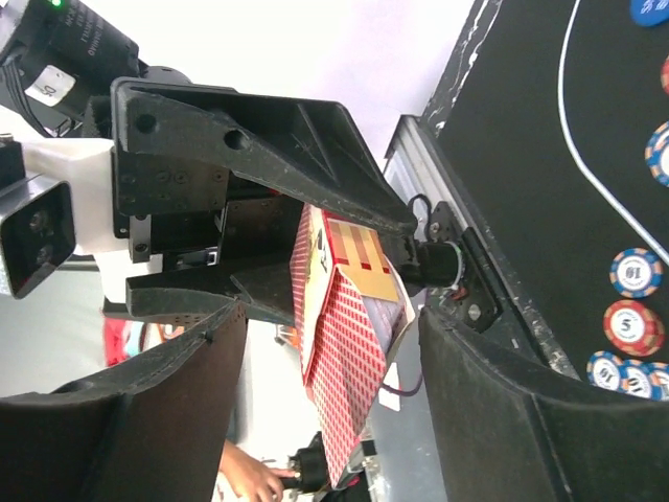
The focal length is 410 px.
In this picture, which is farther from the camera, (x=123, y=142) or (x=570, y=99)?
(x=570, y=99)

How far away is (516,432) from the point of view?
0.068m

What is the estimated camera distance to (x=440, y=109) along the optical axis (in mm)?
620

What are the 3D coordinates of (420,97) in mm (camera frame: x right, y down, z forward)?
(147, -269, 699)

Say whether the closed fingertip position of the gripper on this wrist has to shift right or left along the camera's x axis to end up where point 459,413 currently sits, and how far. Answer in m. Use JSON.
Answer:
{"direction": "right", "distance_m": 0.032}

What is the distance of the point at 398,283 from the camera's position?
0.457 ft

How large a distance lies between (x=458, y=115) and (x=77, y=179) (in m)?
0.515

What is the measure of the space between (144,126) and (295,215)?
82 millimetres

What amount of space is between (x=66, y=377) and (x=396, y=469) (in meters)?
2.440

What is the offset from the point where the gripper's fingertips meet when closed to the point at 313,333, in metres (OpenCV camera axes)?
(-0.007, 0.012, 0.017)

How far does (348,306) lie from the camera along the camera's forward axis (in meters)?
0.136

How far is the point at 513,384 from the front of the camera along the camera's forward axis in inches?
2.92

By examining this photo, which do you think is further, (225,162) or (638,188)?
(638,188)

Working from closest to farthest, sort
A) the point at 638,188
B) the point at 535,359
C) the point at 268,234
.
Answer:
the point at 268,234
the point at 638,188
the point at 535,359

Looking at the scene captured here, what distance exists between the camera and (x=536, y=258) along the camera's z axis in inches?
16.96

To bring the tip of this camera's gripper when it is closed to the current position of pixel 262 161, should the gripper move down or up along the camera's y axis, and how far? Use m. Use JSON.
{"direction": "up", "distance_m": 0.057}

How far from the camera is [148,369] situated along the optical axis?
3.27 inches

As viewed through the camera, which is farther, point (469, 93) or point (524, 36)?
point (469, 93)

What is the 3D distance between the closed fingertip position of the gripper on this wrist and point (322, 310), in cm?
0.9

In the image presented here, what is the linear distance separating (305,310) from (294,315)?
27mm

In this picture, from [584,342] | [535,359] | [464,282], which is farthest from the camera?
[464,282]

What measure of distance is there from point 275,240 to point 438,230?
0.434 meters

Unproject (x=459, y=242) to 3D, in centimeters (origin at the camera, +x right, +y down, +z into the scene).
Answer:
(17.0, -1.8, 55.9)

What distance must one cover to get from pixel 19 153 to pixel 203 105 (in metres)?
0.074

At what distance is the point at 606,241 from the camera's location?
0.353m

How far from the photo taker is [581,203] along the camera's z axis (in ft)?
1.243

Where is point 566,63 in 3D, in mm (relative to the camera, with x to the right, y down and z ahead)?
(227, -189, 399)
